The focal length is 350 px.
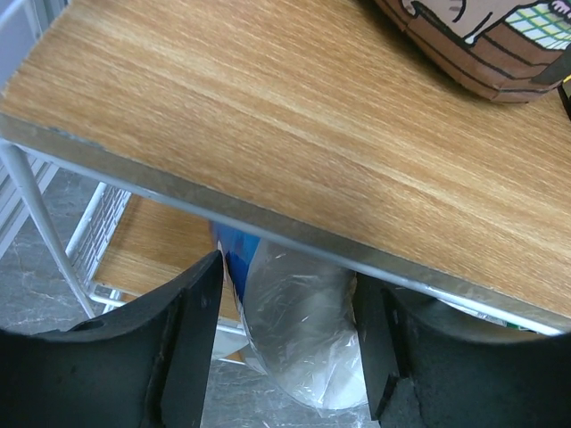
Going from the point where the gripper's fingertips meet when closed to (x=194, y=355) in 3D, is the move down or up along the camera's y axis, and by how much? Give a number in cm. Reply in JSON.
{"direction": "down", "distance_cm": 2.3}

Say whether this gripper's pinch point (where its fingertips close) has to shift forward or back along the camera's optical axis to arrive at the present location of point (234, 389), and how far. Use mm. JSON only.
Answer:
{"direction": "forward", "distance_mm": 283}

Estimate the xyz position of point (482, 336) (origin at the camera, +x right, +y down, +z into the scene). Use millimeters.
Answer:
(34, 22, 62)

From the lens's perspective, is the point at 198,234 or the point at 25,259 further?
the point at 25,259

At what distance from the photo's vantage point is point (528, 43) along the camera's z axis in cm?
8.6

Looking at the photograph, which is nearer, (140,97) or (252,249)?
(140,97)

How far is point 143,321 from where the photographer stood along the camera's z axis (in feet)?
0.253

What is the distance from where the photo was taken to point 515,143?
0.110m

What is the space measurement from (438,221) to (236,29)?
6.4cm

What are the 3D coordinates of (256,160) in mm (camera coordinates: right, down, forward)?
(-7, -11, 67)

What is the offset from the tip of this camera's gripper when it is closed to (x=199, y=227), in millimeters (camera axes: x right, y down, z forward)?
(-59, -10, 82)

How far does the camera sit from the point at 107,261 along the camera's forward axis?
20.2cm

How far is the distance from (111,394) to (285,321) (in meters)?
0.070

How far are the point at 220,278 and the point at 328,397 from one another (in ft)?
0.202

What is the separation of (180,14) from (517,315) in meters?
0.110

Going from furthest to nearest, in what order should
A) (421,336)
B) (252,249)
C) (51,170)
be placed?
(51,170), (252,249), (421,336)

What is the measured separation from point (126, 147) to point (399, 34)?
0.088m

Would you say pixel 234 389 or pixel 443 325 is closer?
pixel 443 325

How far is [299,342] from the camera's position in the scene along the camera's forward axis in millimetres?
125

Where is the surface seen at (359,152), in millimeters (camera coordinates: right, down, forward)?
(16, -14, 80)

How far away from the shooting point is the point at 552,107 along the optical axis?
0.438 ft

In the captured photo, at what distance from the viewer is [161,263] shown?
21.3 centimetres

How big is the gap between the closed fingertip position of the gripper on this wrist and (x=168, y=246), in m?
0.102

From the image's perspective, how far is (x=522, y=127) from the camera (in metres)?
0.116

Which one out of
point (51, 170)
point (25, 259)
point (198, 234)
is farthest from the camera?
point (51, 170)

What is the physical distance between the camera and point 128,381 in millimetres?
62

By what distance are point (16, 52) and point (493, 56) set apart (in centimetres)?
48.7
